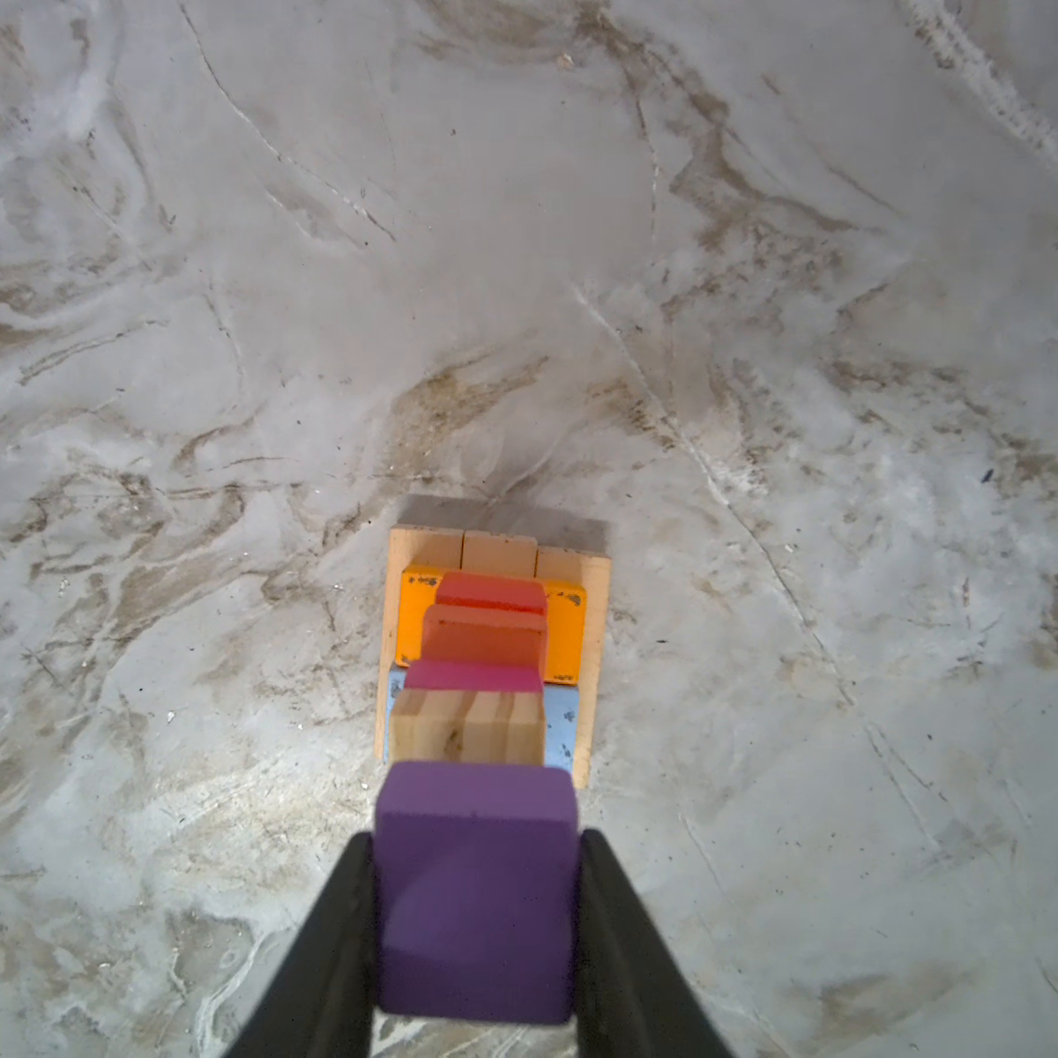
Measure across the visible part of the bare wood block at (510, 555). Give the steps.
Real size ≈ 2.4 cm
Edges: (463, 550), (536, 559)
Size in the image = sqrt((536 - 463)^2 + (559 - 550)^2) = 74 px
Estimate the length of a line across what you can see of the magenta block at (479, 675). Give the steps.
Real size ≈ 2.9 cm
Edges: (407, 673), (541, 678)
Size in the image = sqrt((541 - 407)^2 + (678 - 673)^2) = 134 px
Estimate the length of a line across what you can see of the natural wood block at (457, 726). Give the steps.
Real size ≈ 2.8 cm
Edges: (391, 724), (544, 729)
Size in the image = sqrt((544 - 391)^2 + (729 - 724)^2) = 153 px
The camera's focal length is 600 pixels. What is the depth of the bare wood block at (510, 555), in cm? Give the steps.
Distance from the camera = focal length * real size / size in the image = 600 * 2.4 / 74 = 19.5 cm
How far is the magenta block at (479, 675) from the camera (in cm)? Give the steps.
Distance from the camera = focal length * real size / size in the image = 600 * 2.9 / 134 = 13.0 cm
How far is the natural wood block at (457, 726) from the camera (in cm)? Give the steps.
Distance from the camera = focal length * real size / size in the image = 600 * 2.8 / 153 = 11.0 cm
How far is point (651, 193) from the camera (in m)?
0.198
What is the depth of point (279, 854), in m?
0.225
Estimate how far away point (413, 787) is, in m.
0.091
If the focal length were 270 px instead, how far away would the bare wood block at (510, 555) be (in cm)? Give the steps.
Distance from the camera = focal length * real size / size in the image = 270 * 2.4 / 74 = 8.8 cm
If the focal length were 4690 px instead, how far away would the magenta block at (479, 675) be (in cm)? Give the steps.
Distance from the camera = focal length * real size / size in the image = 4690 * 2.9 / 134 = 101.5 cm
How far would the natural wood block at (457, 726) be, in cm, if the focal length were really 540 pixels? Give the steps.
Distance from the camera = focal length * real size / size in the image = 540 * 2.8 / 153 = 9.9 cm
